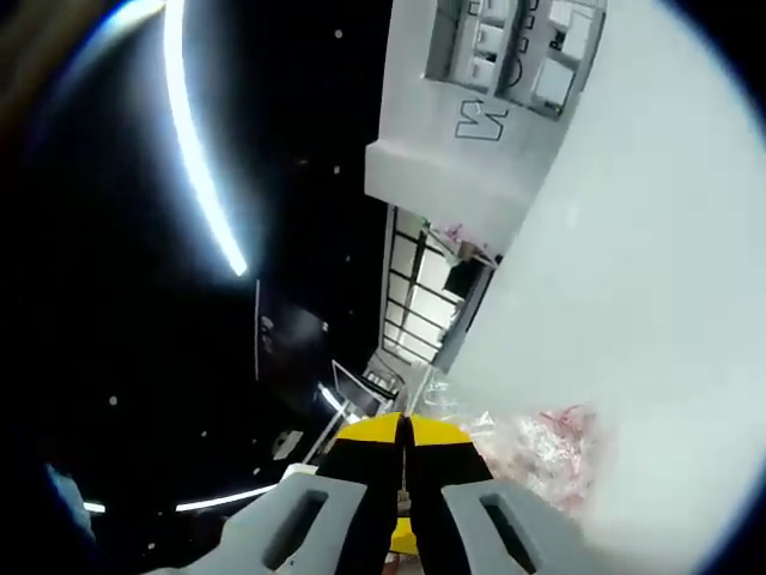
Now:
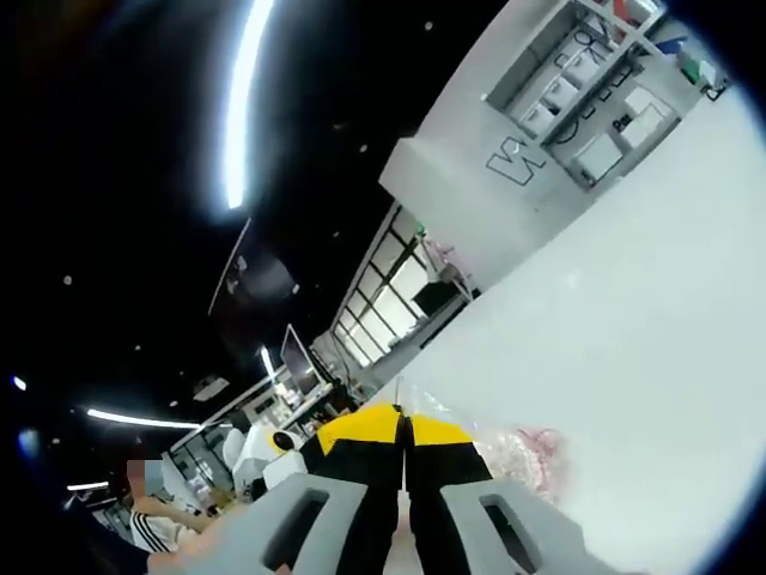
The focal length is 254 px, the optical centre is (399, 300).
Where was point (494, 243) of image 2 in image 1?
[496, 205]
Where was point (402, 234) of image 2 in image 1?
[409, 232]
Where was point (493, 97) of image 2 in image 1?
[431, 71]
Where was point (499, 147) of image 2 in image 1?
[460, 114]
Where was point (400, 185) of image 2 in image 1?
[386, 188]
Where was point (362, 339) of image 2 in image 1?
[412, 344]
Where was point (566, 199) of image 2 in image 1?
[542, 135]
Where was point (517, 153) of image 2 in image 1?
[480, 113]
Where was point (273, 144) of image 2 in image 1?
[252, 202]
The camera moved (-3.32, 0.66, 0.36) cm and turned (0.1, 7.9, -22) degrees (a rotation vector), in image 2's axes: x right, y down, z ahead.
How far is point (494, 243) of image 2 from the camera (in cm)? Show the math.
In image 1: (496, 205)
Lens distortion: too large to triangulate
Depth ≈ 256.5 cm
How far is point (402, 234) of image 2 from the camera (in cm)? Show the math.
In image 1: (409, 232)
Lens distortion: small
Without the rotation = (409, 232) rotated by (-0.1, -7.9, 22) degrees = (399, 235)
Shift in x = 399 - 402 = -3 px, too small to triangulate
Depth ≈ 411.6 cm
